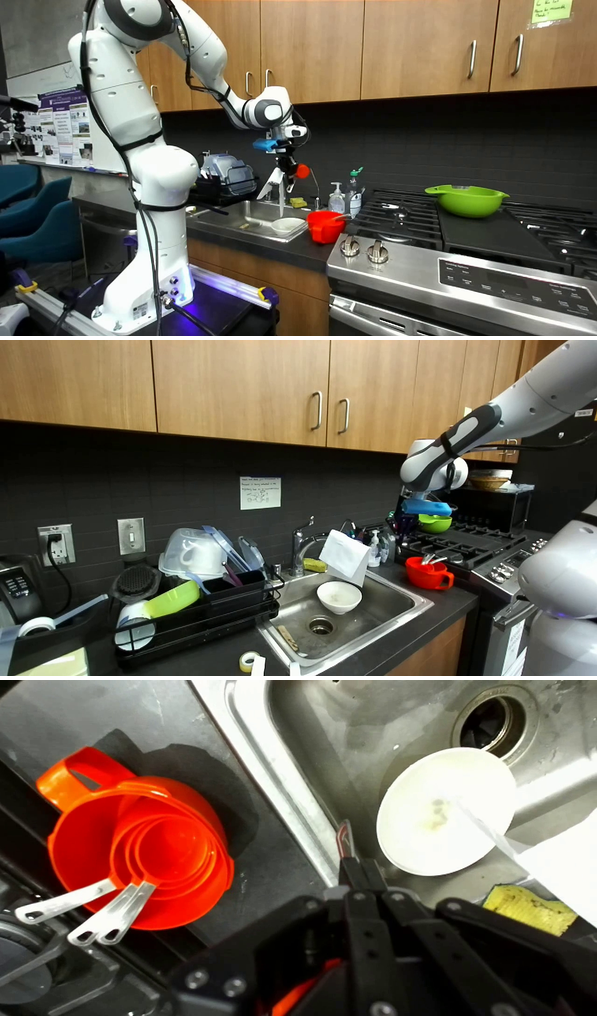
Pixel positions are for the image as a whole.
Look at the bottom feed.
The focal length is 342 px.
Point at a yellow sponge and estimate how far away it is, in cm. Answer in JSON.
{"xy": [531, 909], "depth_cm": 40.7}
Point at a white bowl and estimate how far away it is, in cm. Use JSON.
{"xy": [438, 820], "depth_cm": 47.1}
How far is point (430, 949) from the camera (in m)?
0.093
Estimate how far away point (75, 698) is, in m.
0.289
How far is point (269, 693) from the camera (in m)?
0.295
